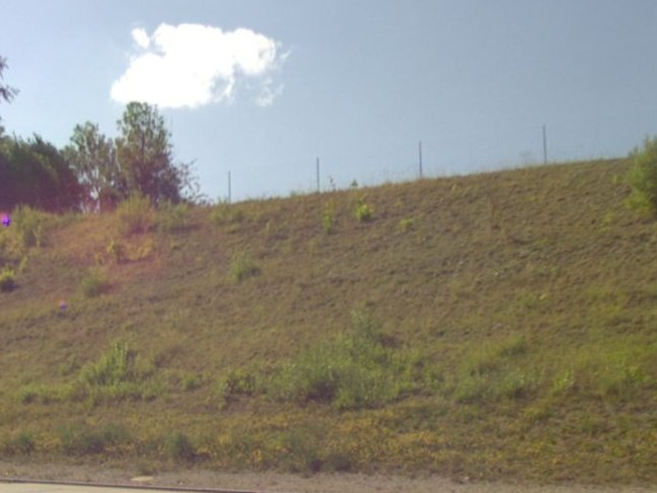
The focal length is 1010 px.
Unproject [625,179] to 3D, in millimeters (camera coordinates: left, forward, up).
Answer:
(-9081, 35077, 1877)

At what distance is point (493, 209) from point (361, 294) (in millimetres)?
8012

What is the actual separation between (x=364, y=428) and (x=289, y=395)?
305 centimetres

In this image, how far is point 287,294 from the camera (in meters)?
32.2

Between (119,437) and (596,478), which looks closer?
(596,478)

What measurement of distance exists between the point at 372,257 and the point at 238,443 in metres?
12.7

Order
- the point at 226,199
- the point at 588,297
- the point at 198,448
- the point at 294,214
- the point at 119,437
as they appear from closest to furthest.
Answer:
the point at 198,448
the point at 119,437
the point at 588,297
the point at 294,214
the point at 226,199

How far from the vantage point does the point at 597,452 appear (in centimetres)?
1847

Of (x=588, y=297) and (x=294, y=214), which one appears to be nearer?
(x=588, y=297)

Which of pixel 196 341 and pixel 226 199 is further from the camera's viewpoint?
pixel 226 199

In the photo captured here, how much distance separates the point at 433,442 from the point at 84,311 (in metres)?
20.4

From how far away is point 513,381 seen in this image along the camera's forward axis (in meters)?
21.4

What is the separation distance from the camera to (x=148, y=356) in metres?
29.3

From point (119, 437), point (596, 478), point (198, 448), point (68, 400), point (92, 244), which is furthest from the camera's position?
point (92, 244)

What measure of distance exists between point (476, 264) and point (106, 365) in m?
11.0

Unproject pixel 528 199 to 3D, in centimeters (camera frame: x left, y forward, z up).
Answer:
(-638, 3600, 140)

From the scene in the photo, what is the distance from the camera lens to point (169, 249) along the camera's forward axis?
143ft

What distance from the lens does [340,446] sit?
67.6 ft

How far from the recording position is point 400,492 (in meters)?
17.5

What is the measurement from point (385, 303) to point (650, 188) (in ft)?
26.1

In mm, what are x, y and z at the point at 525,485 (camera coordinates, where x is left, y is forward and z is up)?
(-3225, 17453, -3878)

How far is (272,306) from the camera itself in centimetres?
3133

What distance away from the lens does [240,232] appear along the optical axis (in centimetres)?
4299
